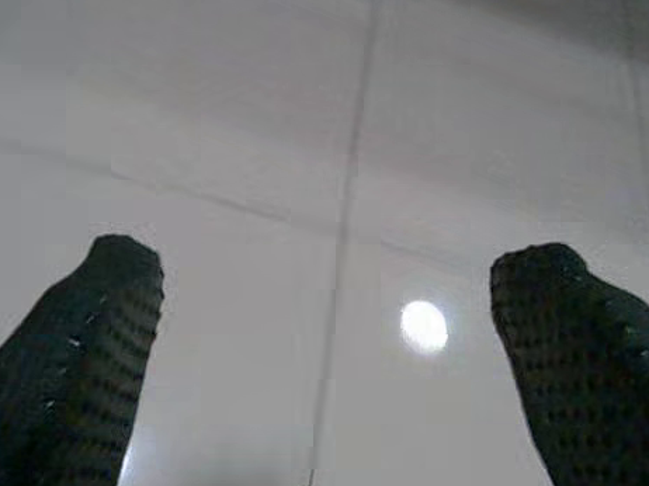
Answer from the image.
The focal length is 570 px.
<question>Compute the depth of point x=10, y=41 in camera coordinates. Use inches.</question>
<answer>The camera sees point x=10, y=41 at a depth of 30.8 inches.</answer>
<question>what is the distance from camera to point x=266, y=191 minus the distance to point x=113, y=260
Use inches.</question>
<answer>The depth of point x=266, y=191 minus the depth of point x=113, y=260 comes out to 28.1 inches.</answer>
<question>Which is the more distant of point x=108, y=419 and point x=115, y=59?</question>
<answer>Between point x=108, y=419 and point x=115, y=59, the greater distance from the camera belongs to point x=115, y=59.</answer>
<question>Give me the range from the camera to point x=306, y=263. Use inches.</question>
<answer>Point x=306, y=263 lies at roughly 30.8 inches from the camera.</answer>
<question>What's the depth to point x=313, y=246, in inches?</question>
<answer>The distance between the lens and point x=313, y=246 is 31.3 inches.</answer>
<question>Estimate the true distance between point x=108, y=419 and point x=313, y=246. Use inches.</question>
<answer>A string stretched from point x=108, y=419 to point x=313, y=246 would measure 28.4 inches.</answer>
